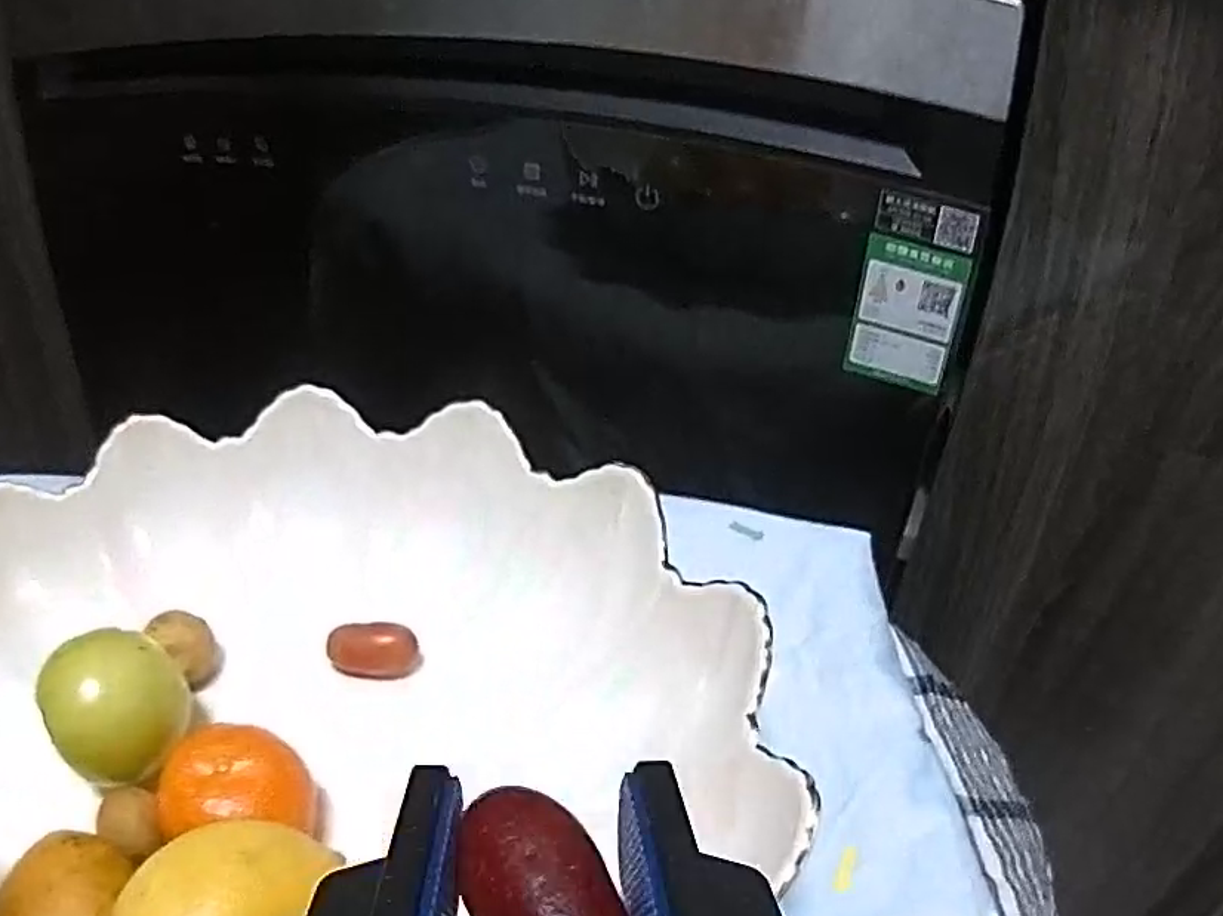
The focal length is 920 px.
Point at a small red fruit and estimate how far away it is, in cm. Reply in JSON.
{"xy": [372, 648], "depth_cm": 29.2}
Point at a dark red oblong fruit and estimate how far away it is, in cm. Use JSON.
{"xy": [544, 897], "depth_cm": 10.9}
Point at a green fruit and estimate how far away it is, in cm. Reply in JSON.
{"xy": [111, 700], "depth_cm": 23.8}
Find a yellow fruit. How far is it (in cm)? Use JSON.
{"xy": [215, 909], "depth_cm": 17.4}
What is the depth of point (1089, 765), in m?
0.448
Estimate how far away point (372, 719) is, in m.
0.287
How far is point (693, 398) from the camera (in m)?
0.428
